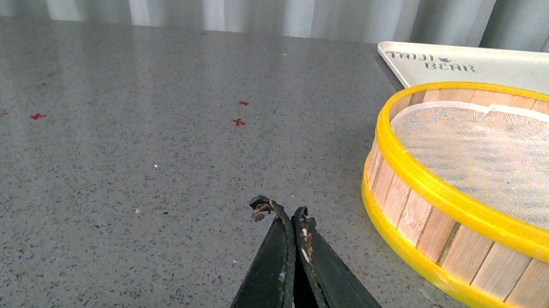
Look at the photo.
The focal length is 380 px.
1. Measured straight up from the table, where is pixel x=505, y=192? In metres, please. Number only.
0.029
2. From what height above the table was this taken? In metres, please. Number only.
0.189
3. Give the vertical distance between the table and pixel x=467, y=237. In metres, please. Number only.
0.044
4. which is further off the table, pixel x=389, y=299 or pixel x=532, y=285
pixel x=532, y=285
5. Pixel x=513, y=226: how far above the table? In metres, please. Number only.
0.063
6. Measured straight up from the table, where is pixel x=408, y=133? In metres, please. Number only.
0.036
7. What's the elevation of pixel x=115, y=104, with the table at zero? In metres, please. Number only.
0.000
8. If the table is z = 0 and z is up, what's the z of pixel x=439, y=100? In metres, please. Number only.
0.053
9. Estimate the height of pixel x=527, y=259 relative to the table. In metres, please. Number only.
0.048
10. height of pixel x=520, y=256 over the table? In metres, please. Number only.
0.048
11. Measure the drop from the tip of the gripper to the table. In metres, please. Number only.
0.118
